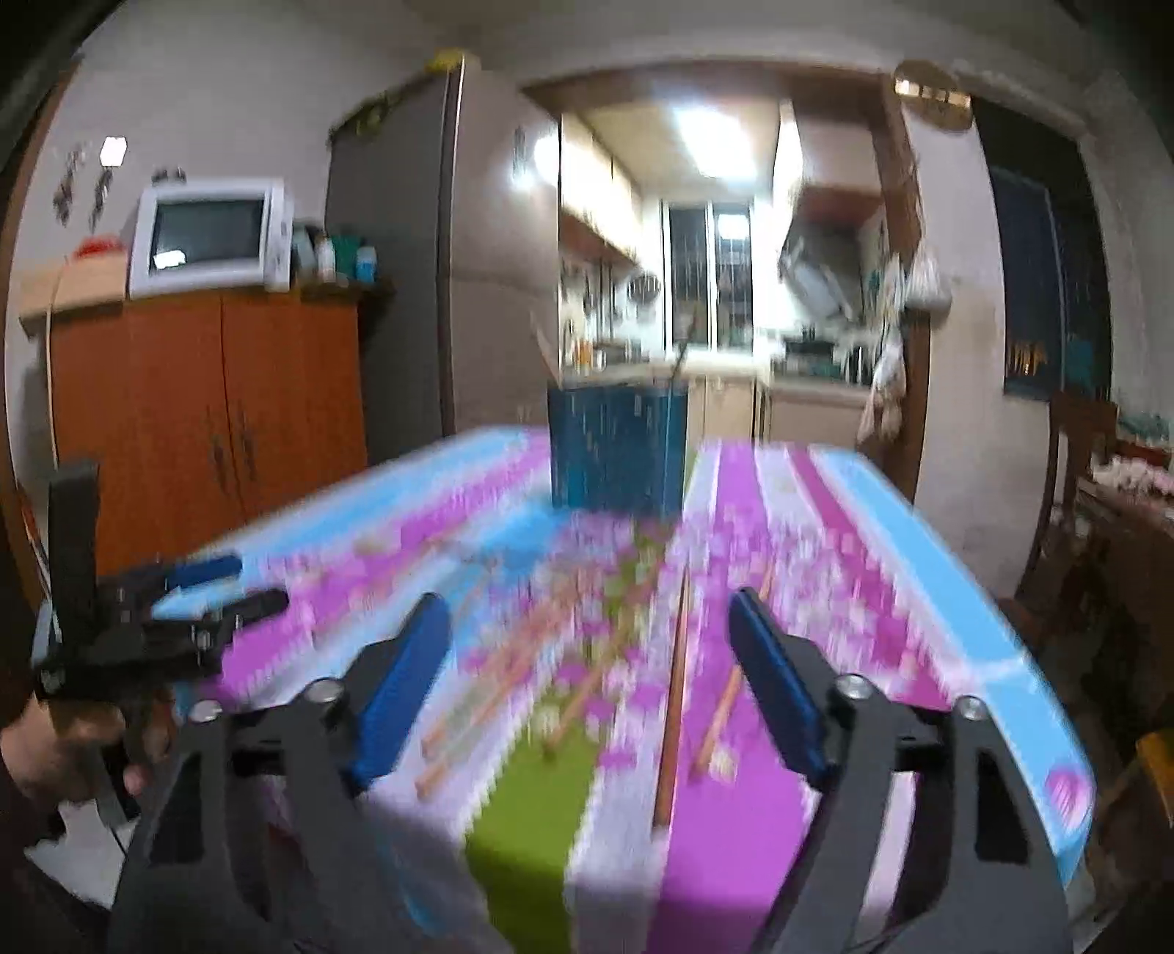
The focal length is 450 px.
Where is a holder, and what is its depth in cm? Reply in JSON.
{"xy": [618, 450], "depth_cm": 44.7}
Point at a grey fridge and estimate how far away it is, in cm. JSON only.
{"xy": [411, 256], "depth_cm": 100.7}
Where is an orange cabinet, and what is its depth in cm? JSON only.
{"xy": [205, 412], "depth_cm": 64.9}
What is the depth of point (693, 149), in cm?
232.5
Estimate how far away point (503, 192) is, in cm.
107.7
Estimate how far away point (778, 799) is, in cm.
15.0
